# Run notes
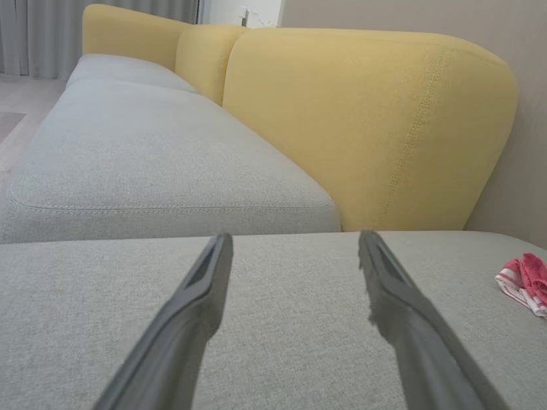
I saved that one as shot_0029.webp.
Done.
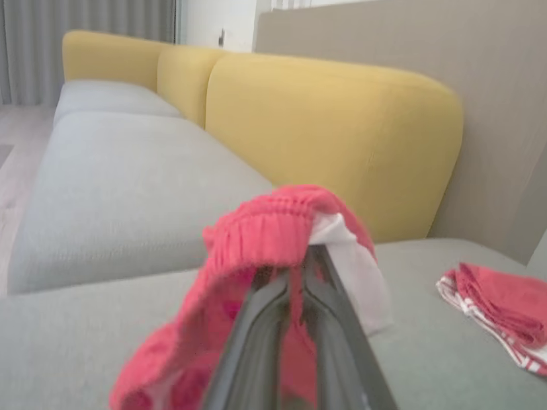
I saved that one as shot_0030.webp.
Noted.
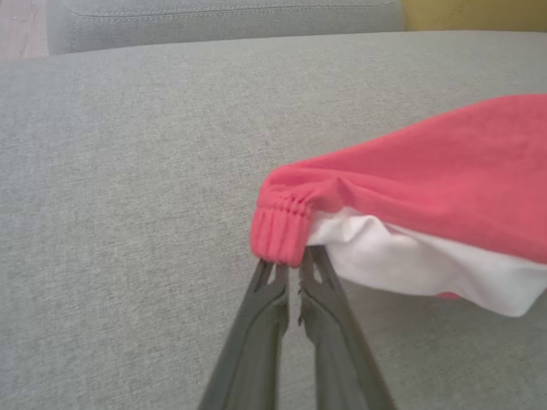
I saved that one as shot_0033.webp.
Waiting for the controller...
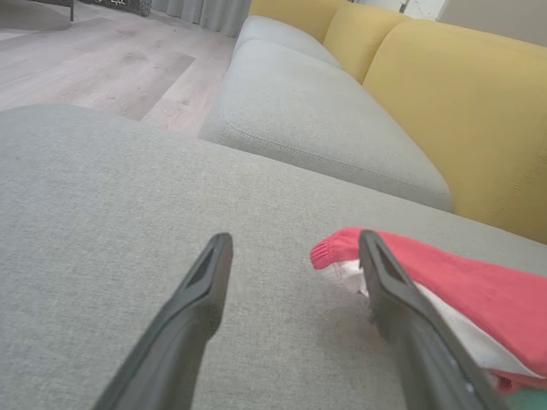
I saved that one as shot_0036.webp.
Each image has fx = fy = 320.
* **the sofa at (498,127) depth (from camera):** 0.69 meters
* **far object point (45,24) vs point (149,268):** Point (45,24)
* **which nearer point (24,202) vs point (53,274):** Point (53,274)
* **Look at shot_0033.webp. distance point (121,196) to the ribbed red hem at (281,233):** 0.13 meters
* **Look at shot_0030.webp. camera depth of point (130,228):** 0.57 meters
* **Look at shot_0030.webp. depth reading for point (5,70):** 2.87 meters
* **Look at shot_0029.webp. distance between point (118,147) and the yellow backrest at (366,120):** 0.47 meters
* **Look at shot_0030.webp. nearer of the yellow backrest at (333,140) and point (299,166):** The yellow backrest at (333,140)
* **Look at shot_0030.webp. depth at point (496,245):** 0.73 meters
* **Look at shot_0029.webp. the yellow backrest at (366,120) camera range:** 0.64 meters
